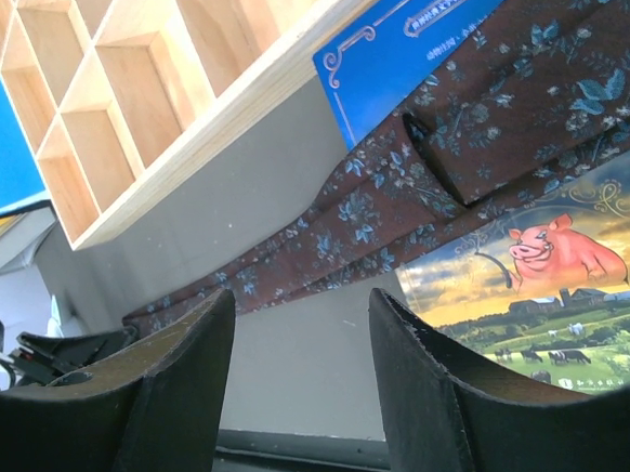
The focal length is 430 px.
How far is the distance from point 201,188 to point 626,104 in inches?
12.09

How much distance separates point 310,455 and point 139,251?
0.285 metres

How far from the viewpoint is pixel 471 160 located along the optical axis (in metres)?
0.166

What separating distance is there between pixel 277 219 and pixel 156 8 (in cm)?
18.1

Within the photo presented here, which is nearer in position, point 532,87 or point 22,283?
point 532,87

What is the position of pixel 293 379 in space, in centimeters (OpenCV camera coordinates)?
(-1.8, 12.1, 35.8)

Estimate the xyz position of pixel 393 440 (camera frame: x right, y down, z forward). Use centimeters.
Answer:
(2.0, 5.3, 10.9)

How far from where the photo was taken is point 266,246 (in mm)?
330

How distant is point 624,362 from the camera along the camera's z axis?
166 mm

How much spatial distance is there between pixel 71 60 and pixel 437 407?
479mm

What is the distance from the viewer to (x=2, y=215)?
0.617 metres

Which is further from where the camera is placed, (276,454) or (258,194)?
(276,454)

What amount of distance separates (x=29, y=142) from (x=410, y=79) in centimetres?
46.8

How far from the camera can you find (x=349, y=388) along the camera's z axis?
316 mm

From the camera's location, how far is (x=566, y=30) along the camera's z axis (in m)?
0.141

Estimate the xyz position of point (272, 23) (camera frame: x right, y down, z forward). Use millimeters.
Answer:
(-27, -135, 268)

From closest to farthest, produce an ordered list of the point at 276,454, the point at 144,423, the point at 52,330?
1. the point at 144,423
2. the point at 276,454
3. the point at 52,330

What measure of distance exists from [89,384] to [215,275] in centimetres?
32.4

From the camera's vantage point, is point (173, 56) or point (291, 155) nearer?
point (291, 155)

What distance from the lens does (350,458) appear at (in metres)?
0.342

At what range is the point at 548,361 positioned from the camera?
184 millimetres

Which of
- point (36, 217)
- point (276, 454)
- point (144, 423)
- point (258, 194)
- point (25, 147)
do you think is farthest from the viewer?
point (36, 217)

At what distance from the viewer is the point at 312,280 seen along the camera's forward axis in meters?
0.282
